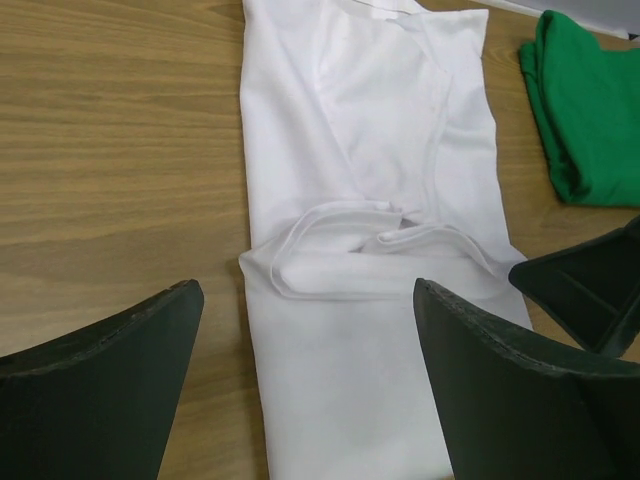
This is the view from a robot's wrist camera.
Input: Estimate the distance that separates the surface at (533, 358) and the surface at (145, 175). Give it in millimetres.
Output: 219 millimetres
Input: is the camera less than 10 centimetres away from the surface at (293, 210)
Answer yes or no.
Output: no
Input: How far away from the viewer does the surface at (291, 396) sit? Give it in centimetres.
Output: 22.5 centimetres
